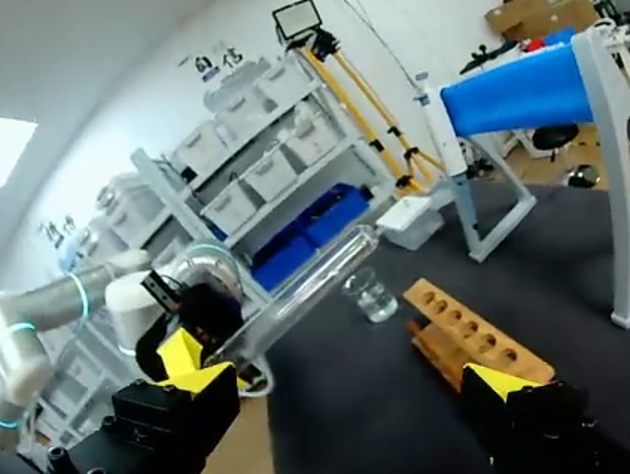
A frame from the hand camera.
**Question:** Give me the depth of the spot at (492, 184).
**Answer:** approx. 0.63 meters

**Question:** When you look at this picture and think about how far things are from the camera, which would you say is nearer, the spot at (431, 380) or the spot at (100, 394)?
**Answer:** the spot at (431, 380)

**Question:** Distance of the spot at (373, 170) from the lens?
**Answer:** approx. 2.42 meters

**Question:** Say whether the spot at (380, 97) is located less than 4 meters from the camera that shot this.
**Answer:** yes

**Question:** Between the spot at (376, 422) and the spot at (361, 133), which is further from where the shot was taken?
**Answer:** the spot at (361, 133)

**Question:** What's the spatial distance between the spot at (361, 133) and the spot at (492, 184)?
**Answer:** approx. 1.35 meters

